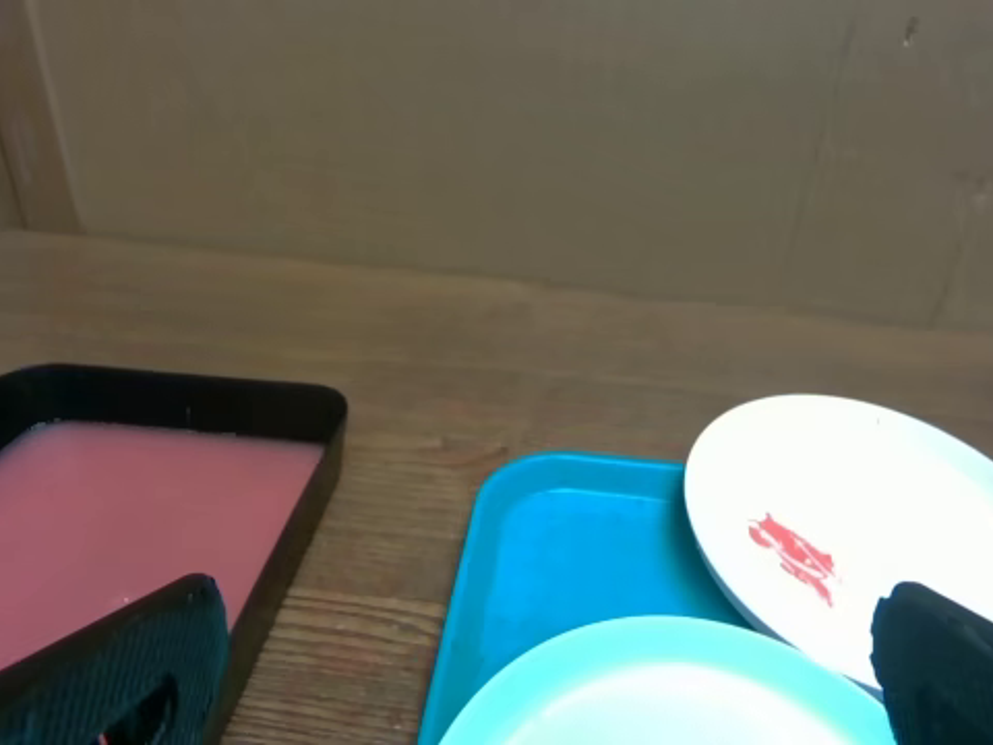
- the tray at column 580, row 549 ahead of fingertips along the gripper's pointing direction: 7.4 in
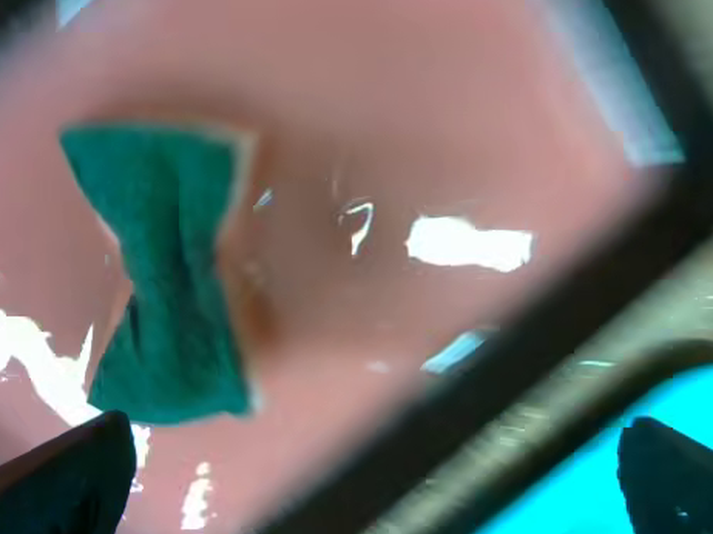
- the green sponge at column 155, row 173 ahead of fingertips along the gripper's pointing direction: 2.5 in
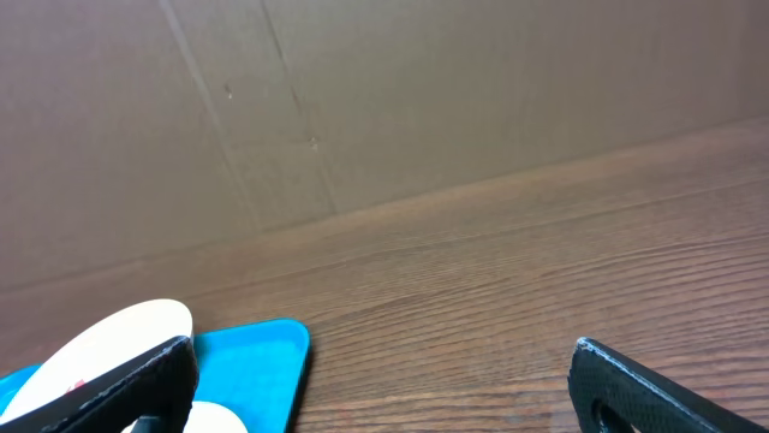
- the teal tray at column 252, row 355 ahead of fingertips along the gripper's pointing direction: 8.8 in
